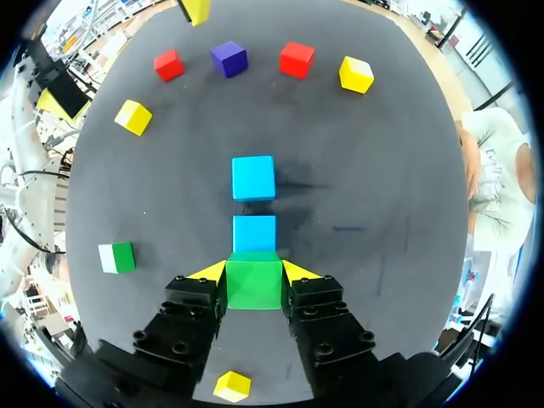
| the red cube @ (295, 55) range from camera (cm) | 13.7 |
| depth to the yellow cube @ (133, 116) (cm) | 14.3 |
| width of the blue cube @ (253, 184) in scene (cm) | 2.9 |
